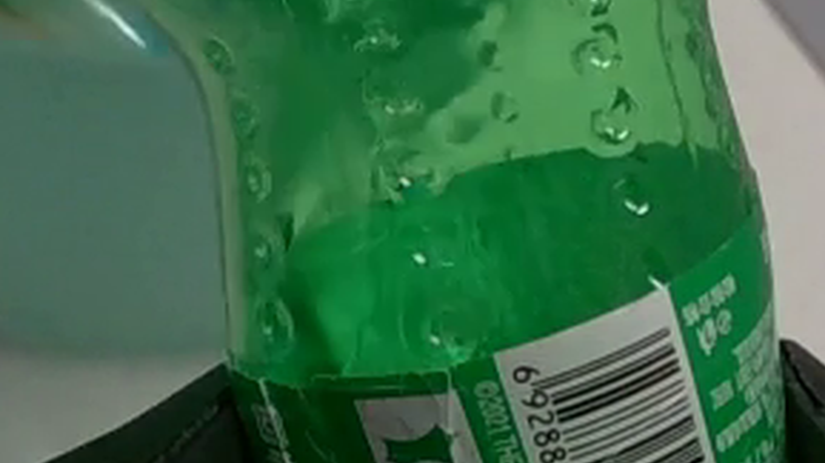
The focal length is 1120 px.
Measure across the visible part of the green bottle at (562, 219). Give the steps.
Physical size ≈ 5.4 cm
Opposite edges: (229, 282), (754, 184)
Size in the image = √((754 - 229)² + (282 - 184)²) = 534 px
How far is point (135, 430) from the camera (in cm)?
10.8
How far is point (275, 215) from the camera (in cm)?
10.7
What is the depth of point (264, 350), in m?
0.110
